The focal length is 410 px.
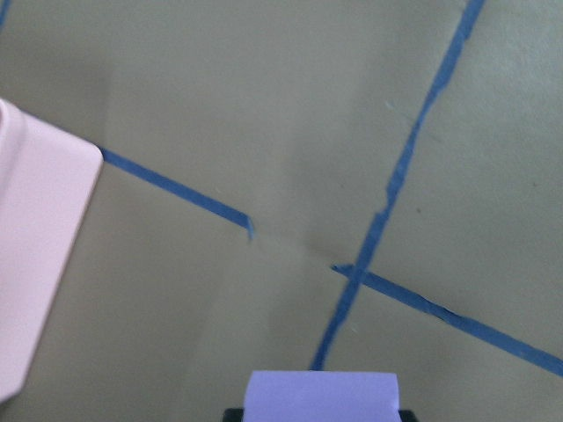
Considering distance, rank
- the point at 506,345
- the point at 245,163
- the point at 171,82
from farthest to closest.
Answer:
the point at 171,82, the point at 245,163, the point at 506,345

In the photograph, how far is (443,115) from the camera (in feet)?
0.957

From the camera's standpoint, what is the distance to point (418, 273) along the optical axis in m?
0.288

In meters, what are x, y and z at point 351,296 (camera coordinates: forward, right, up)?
(0.299, 0.050, -0.064)

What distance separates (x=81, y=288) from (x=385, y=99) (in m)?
0.301

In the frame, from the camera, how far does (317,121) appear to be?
1.035 feet

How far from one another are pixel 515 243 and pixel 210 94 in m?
0.257

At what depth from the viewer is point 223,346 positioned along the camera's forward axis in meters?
0.322

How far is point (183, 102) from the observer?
1.141 feet

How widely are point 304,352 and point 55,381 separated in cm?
22.8

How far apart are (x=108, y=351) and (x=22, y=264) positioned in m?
0.101

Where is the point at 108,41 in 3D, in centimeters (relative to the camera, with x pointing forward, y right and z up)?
(37.3, -16.0, 15.4)

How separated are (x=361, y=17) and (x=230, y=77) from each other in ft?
0.373

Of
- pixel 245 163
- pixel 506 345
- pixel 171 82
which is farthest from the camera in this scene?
pixel 171 82

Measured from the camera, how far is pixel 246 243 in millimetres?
323

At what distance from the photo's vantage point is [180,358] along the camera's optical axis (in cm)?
33.1

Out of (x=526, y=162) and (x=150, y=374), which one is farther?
(x=150, y=374)

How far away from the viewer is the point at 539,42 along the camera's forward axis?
27.9 cm

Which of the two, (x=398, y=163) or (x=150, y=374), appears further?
(x=150, y=374)

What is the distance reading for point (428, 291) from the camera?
285 mm

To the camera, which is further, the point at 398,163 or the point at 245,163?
the point at 245,163

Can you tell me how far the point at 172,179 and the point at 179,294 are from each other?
0.316 feet

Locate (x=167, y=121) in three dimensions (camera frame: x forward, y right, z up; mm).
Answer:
(350, -99, 76)
